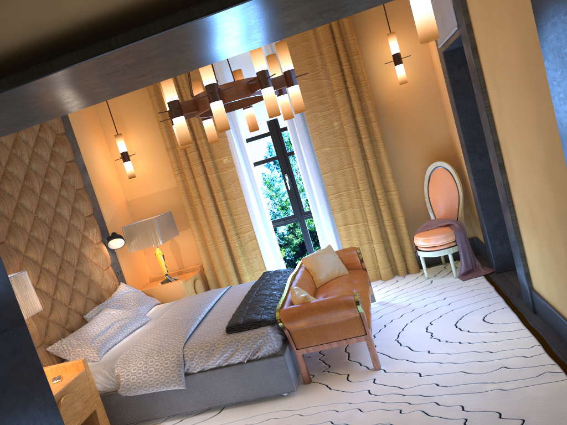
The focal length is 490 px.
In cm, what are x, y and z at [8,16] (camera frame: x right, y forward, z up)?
(-68, 122, 51)

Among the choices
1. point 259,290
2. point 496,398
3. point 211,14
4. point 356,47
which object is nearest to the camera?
point 211,14

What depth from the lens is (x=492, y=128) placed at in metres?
3.53

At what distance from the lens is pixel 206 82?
3.26 metres

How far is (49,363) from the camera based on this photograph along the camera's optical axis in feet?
13.1

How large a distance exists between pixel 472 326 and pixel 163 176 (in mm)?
3883

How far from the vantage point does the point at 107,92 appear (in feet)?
6.32

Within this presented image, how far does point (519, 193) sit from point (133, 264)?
169 inches

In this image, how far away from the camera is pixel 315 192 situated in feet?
18.2

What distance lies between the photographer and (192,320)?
4.07 meters

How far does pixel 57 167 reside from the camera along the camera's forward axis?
4.80 metres

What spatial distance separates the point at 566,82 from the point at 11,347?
8.14 feet

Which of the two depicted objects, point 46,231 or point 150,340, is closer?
point 150,340

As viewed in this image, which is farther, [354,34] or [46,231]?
[354,34]

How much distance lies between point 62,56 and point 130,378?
2.74m

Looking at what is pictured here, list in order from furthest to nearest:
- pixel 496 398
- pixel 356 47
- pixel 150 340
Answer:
pixel 356 47 > pixel 150 340 > pixel 496 398

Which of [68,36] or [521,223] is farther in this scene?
[521,223]

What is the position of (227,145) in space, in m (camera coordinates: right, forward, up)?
(-0.64, 5.62, 0.89)

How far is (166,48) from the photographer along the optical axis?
157 centimetres

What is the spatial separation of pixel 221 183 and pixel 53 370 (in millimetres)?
2814

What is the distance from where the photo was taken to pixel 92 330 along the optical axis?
4248 mm

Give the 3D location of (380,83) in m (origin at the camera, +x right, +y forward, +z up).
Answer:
(1.06, 5.38, 1.52)

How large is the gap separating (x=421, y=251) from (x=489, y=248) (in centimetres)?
65
